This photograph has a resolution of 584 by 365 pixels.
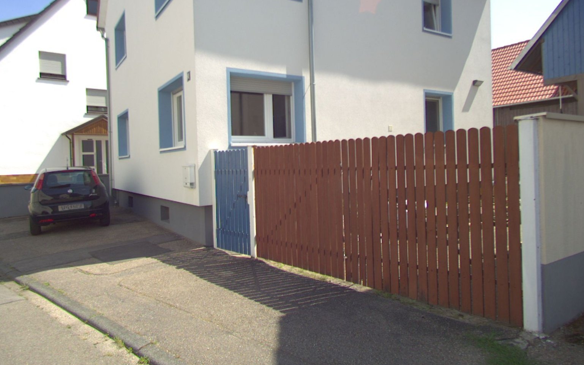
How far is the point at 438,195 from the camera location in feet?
12.0

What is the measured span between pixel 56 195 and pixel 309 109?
581cm

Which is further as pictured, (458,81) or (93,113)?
(93,113)

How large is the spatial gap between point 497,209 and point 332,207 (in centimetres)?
177

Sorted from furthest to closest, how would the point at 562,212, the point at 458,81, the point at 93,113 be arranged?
the point at 93,113 > the point at 458,81 > the point at 562,212

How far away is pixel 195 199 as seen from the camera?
6.46 meters

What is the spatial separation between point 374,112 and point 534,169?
228 inches

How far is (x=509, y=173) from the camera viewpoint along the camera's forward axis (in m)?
3.22

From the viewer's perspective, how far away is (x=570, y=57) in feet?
45.4

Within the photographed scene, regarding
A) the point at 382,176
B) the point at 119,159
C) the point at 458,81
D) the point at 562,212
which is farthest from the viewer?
the point at 119,159

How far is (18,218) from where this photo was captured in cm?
1076

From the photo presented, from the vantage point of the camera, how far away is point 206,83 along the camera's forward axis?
6363 millimetres

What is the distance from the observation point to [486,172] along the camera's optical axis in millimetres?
3397

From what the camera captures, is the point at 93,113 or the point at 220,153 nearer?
the point at 220,153

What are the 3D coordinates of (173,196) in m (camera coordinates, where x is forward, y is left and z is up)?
(7.40, 2.35, -0.26)

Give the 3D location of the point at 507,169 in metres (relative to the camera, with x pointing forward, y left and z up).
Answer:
(3.24, -1.76, 0.11)

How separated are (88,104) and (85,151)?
83.4 inches

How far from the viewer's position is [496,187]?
3.28m

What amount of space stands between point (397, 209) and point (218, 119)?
373cm

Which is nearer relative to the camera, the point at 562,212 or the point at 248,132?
the point at 562,212

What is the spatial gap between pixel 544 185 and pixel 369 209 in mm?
1576

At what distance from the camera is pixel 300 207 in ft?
16.3

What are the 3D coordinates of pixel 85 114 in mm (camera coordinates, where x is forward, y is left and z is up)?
(16323, 9262, 2964)
